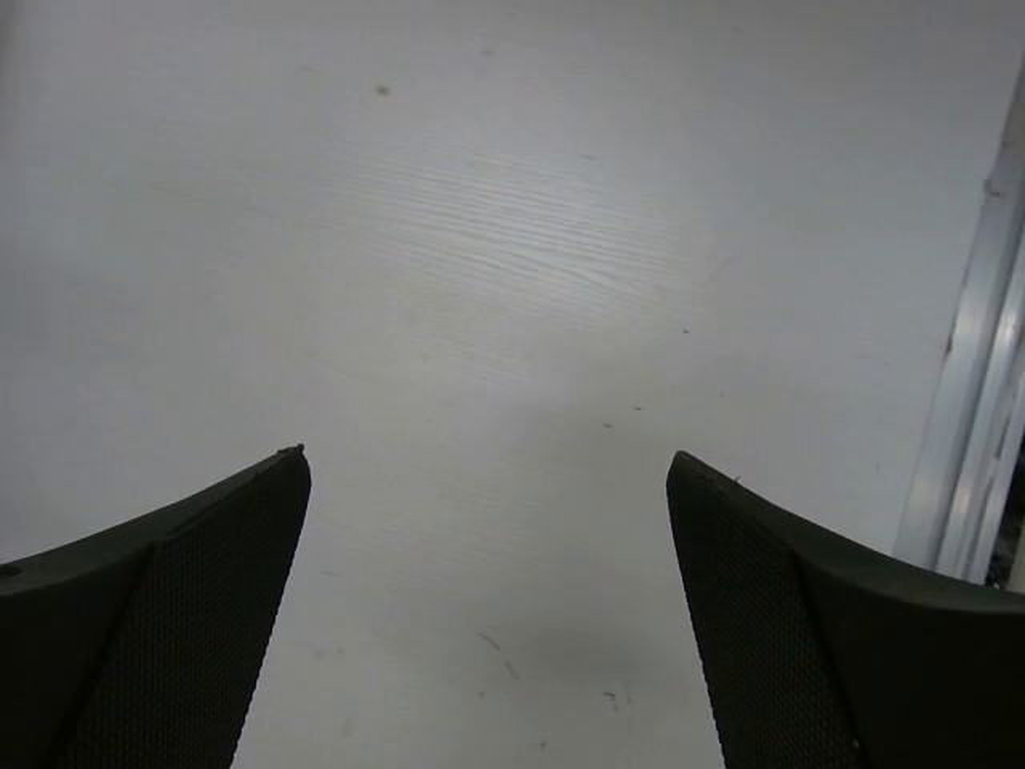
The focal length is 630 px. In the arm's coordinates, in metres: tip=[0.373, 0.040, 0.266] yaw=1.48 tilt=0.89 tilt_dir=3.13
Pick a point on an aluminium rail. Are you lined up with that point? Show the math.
Aluminium rail: at (969, 399)
Where the gripper would land if lowered straight down: (540, 420)
Offset right in the picture ≈ 0.273 m
Offset up in the picture ≈ 0.017 m
Picture right, in the arm's axes = (cos(yaw), sin(yaw)) = (cos(1.48), sin(1.48)) = (0.091, 0.996)
Picture up, in the arm's axes = (-sin(yaw), cos(yaw)) = (-0.996, 0.091)
Move = offset right × picture right + offset up × picture up = 0.273 × (0.091, 0.996) + 0.017 × (-0.996, 0.091) = (0.008, 0.273) m
Target = tip + move = (0.373, 0.040) + (0.008, 0.273) = (0.381, 0.313) m
Length of the move = √(0.008² + 0.273²) = 0.273 m
Lined up (within 0.02 m)? 0.273 ≥ 0.02, so no
